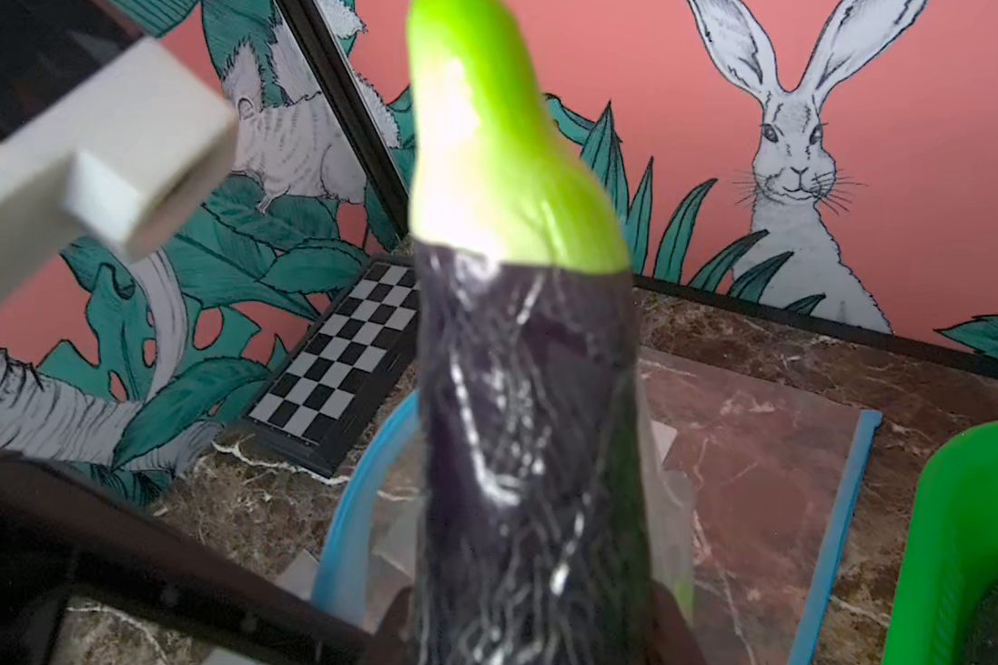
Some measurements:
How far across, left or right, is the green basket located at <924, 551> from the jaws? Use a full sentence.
The left/right displacement of the green basket located at <924, 551> relative to the tool tip is 0.207 metres right.
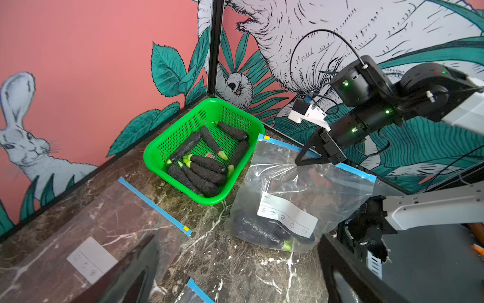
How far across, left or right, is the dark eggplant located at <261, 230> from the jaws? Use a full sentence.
The left/right displacement of the dark eggplant located at <261, 230> relative to the tool tip is 0.064 metres right.
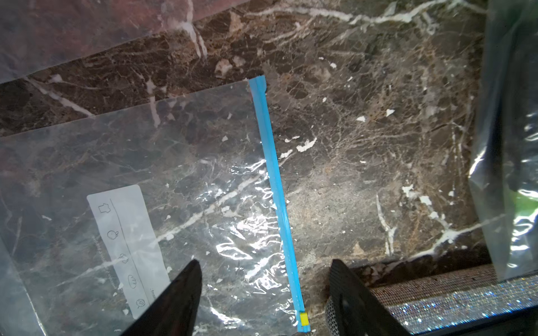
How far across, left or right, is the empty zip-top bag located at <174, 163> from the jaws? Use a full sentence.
The left/right displacement of the empty zip-top bag located at <174, 163> relative to the tool tip is 0.086 metres left.
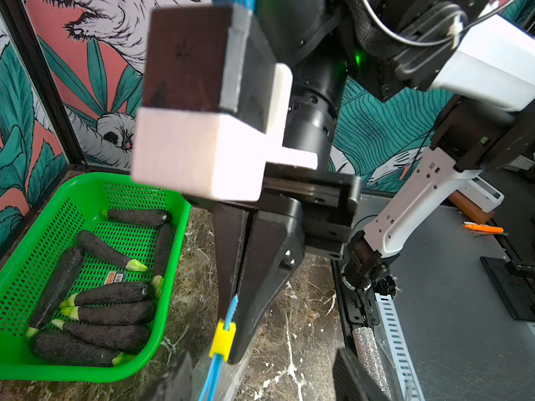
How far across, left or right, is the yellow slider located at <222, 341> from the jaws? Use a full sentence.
The left/right displacement of the yellow slider located at <222, 341> relative to the tool tip is 0.019 metres left.
